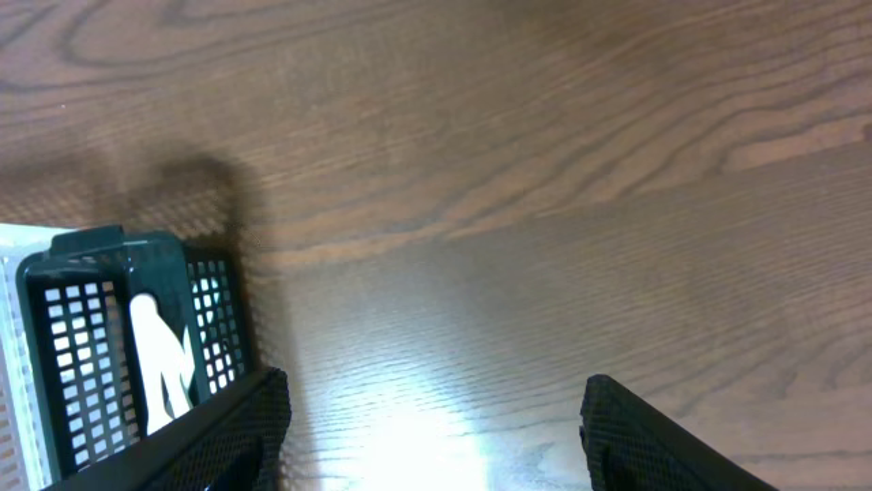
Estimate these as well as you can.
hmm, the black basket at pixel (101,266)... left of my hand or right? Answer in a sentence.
In the photo, the black basket at pixel (101,266) is found to the left of the gripper.
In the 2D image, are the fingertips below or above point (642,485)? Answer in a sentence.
The fingertips appear above point (642,485) in the 2D image.
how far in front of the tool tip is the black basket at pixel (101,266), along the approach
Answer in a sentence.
In the pointing direction, the distance still to close between the jaws and the black basket at pixel (101,266) is 9.6 inches.
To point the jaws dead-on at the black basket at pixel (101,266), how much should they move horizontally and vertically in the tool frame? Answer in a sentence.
In the gripper frame, pointing the fingers straight at the black basket at pixel (101,266) calls for a shift of 10.7 inches to the left and 3.7 inches down.
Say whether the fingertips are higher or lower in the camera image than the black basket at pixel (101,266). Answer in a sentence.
In the camera image, the fingertips appear lower than the black basket at pixel (101,266).
